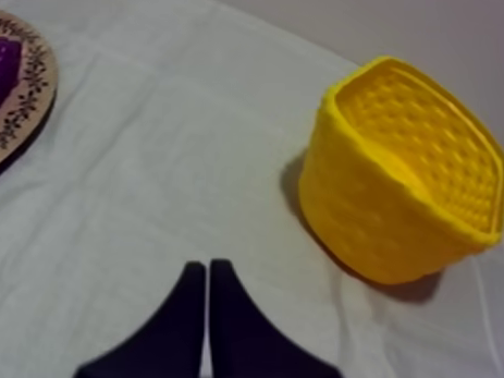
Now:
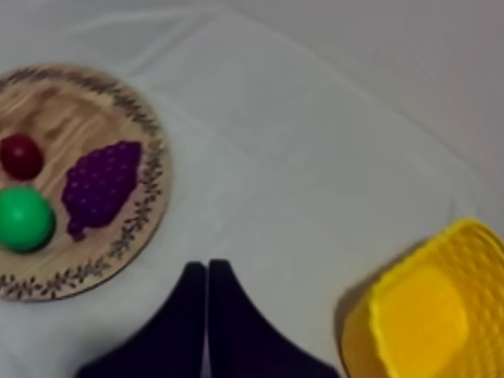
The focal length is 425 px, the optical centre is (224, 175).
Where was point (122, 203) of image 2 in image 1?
[3, 98]
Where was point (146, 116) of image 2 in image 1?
[23, 29]
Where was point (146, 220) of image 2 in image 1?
[32, 109]
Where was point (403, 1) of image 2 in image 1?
out of view
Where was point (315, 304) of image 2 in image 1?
[254, 181]
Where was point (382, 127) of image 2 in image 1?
[270, 36]
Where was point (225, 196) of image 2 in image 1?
[121, 89]
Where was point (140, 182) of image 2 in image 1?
[23, 79]
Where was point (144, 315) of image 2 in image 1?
[42, 213]
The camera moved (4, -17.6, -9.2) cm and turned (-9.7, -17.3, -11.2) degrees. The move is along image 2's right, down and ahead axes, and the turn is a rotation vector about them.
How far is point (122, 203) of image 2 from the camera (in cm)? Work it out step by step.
In image 1: (3, 98)
Lens distortion: too large to triangulate
Estimated depth ≈ 42.2 cm
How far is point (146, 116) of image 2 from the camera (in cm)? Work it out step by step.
In image 1: (23, 29)
Lens distortion: too large to triangulate
Estimated depth ≈ 48.4 cm
